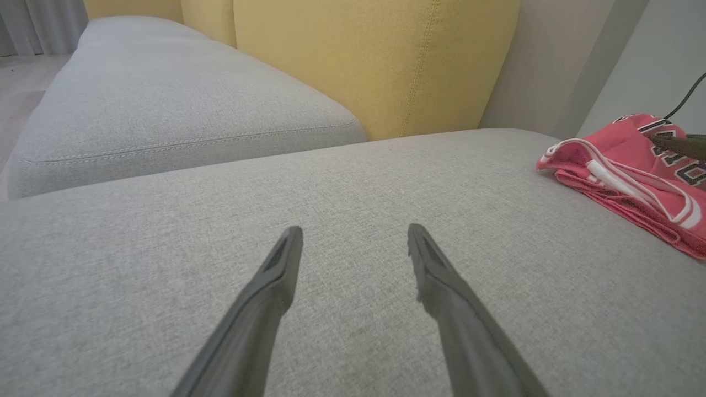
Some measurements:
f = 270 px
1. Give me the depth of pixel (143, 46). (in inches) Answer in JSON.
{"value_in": 29.8}
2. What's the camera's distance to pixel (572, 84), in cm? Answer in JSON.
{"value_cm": 56.5}
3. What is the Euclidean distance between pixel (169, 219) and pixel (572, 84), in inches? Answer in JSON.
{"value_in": 30.2}
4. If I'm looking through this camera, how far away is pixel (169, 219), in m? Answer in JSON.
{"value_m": 0.177}
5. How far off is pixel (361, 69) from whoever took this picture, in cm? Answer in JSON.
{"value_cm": 59.5}
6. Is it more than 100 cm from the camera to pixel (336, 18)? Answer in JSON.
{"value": false}
